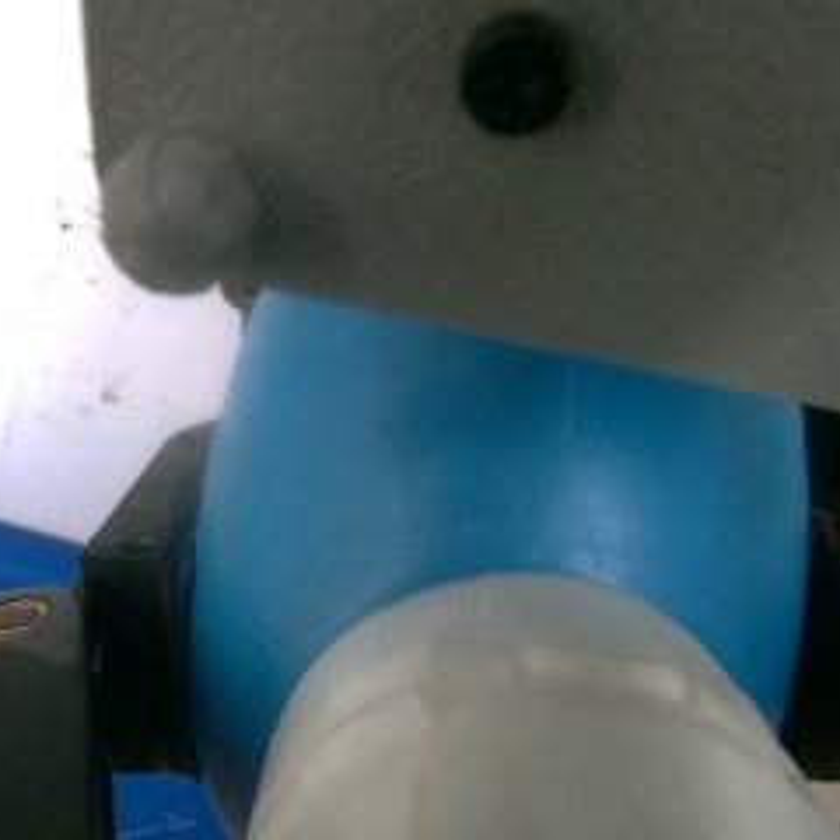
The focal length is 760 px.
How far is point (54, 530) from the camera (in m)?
0.365
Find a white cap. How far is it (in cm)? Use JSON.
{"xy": [519, 712], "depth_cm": 5.0}
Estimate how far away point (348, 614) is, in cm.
6.8
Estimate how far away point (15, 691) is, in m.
0.061
